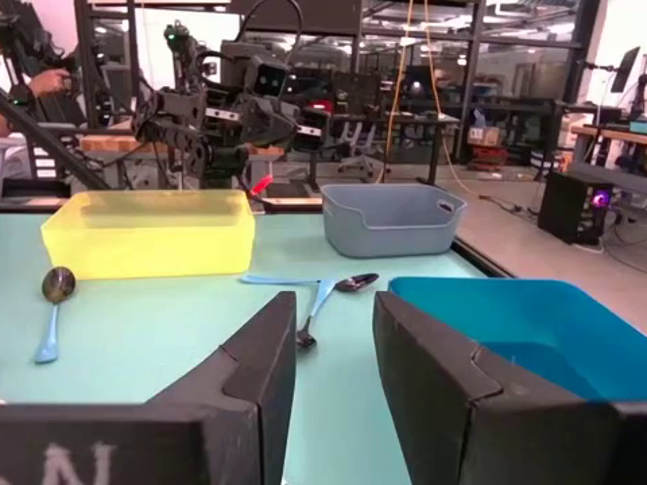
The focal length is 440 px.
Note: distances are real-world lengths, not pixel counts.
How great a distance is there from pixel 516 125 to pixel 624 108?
64.56 inches

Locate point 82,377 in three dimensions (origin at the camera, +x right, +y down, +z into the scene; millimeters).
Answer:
(-201, 113, 356)

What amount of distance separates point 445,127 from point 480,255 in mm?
4825

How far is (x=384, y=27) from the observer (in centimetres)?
488.6

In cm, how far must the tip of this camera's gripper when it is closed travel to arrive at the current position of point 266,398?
5.0

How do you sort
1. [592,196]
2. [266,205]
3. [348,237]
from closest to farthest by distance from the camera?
[348,237], [266,205], [592,196]

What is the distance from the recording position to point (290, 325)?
85 millimetres

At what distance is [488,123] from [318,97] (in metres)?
2.288

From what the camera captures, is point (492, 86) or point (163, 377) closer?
point (163, 377)

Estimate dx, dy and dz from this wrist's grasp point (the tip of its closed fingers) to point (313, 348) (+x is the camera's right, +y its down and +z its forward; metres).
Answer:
(-0.016, 0.083, 0.308)

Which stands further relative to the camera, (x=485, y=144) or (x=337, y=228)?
(x=485, y=144)

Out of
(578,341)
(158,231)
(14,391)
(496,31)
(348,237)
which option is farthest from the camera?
(496,31)

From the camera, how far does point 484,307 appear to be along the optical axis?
0.443m

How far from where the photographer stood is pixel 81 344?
0.398 m

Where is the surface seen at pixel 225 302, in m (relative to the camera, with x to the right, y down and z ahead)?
(-0.111, 0.068, 0.495)

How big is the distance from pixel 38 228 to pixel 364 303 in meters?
0.536

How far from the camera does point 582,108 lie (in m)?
3.823

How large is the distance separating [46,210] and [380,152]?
15.434 ft

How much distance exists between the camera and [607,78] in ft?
12.353

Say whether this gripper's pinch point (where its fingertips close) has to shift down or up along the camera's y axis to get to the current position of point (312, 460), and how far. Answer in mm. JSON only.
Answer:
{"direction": "down", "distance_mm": 129}

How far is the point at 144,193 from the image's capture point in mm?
690

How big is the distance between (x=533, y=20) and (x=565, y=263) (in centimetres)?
332.0

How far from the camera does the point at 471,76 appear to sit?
16.586 feet

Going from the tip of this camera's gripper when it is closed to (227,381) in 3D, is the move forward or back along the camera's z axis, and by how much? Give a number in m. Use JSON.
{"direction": "back", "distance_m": 0.047}

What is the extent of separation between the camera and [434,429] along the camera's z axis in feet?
0.240

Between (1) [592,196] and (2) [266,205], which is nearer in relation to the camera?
(2) [266,205]

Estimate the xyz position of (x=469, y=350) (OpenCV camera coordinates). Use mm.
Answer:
(24, 18, 75)
